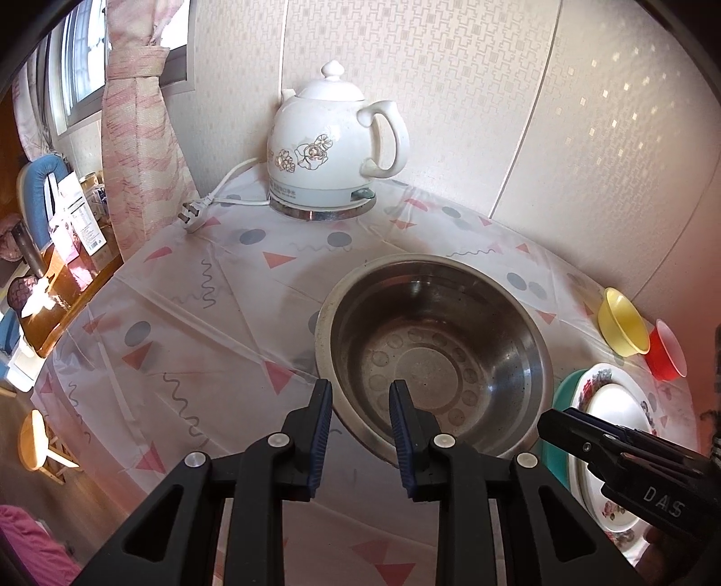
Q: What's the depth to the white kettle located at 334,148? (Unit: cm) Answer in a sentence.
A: The estimated depth of the white kettle located at 334,148 from the camera is 25.9 centimetres.
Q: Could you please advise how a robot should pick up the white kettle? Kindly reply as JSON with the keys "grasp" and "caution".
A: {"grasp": "Hold it firmly by the curved handle and keep it upright.", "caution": "It may be hot or fragile, so move it slowly and keep the lid from falling off."}
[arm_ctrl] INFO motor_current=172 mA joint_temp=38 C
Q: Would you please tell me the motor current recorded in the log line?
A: The motor current recorded in the log line is 172 mA.
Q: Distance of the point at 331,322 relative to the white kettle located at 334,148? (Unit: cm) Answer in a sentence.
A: The real-world distance between the white kettle located at 334,148 and the point at 331,322 is approximately 20.4 centimetres.
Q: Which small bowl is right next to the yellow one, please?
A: The red bowl
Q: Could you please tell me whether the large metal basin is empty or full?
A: The large metal basin is empty.
